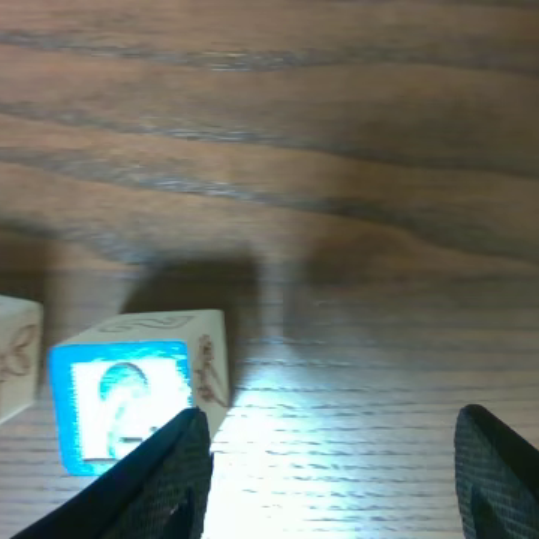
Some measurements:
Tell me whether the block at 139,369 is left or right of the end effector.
left
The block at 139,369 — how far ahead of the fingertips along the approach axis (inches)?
0.5
